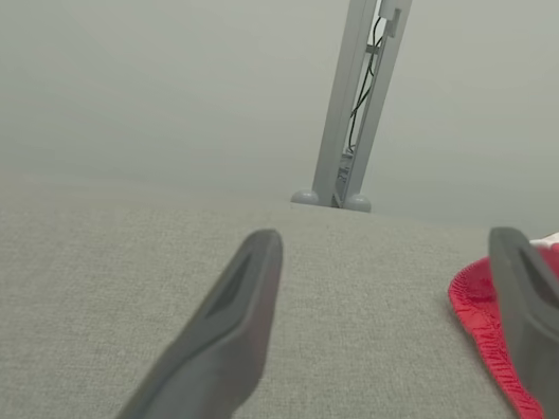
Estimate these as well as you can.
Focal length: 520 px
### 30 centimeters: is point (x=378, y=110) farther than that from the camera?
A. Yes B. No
A

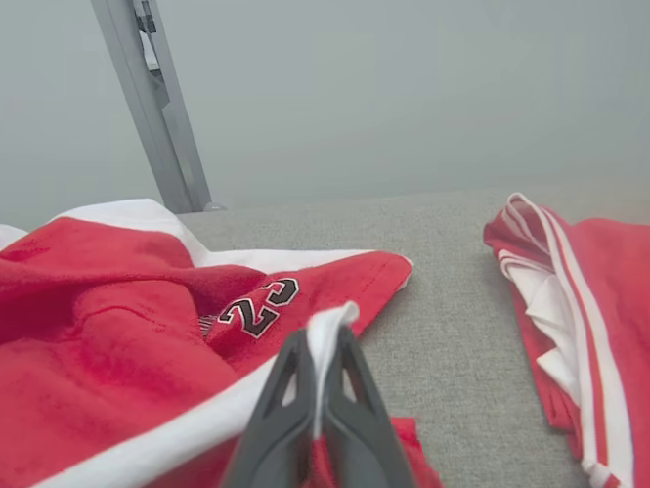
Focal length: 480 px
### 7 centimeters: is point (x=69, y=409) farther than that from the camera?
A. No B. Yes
B

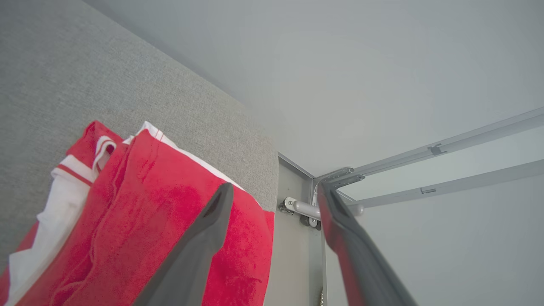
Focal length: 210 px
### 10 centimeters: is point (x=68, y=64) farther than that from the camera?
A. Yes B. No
A

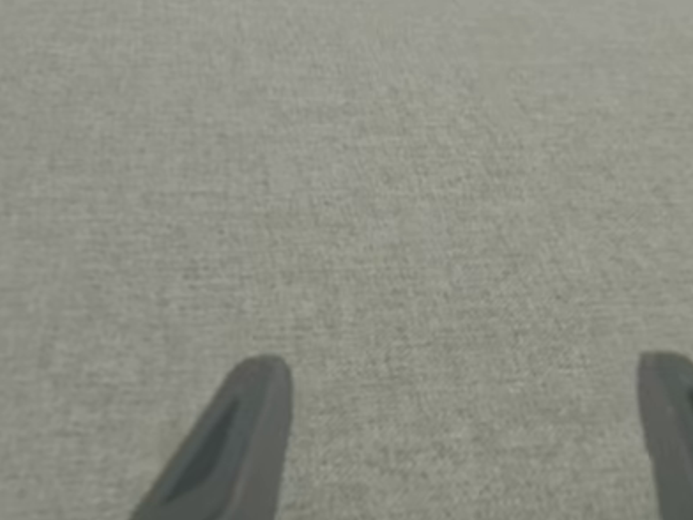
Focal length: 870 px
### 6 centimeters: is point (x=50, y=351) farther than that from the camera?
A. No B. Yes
B

